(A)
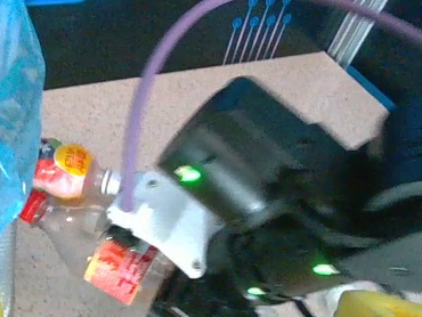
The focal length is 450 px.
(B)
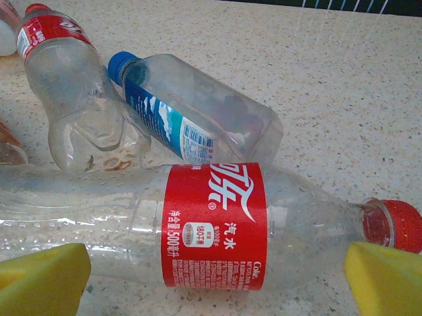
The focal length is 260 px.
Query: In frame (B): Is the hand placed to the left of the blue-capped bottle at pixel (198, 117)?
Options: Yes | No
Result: No
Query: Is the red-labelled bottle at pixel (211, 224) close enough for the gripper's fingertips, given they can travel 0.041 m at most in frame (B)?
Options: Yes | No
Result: Yes
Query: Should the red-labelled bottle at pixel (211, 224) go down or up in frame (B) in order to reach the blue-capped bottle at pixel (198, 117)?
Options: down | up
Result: up
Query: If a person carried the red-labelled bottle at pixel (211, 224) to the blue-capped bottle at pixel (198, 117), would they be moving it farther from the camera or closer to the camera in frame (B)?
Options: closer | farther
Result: farther
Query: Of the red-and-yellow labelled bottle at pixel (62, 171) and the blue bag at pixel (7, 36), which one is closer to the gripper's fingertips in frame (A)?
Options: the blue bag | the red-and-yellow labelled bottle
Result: the blue bag
